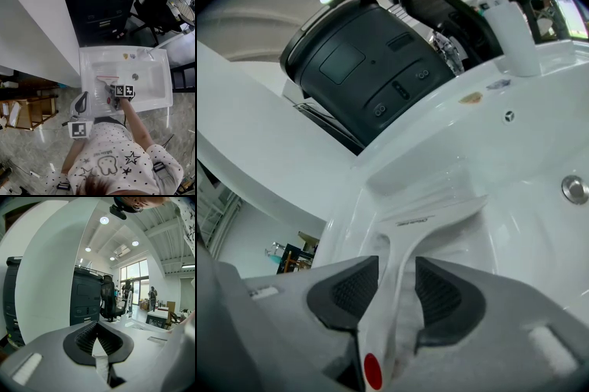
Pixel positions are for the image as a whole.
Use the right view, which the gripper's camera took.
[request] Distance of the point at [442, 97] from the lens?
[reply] 172 millimeters.
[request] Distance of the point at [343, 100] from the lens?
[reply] 382 millimeters.
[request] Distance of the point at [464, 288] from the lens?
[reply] 49 millimeters.
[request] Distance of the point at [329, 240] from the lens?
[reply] 187 millimeters.
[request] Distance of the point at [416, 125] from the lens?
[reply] 200 millimeters.
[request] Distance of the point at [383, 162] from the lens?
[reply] 227 millimeters.
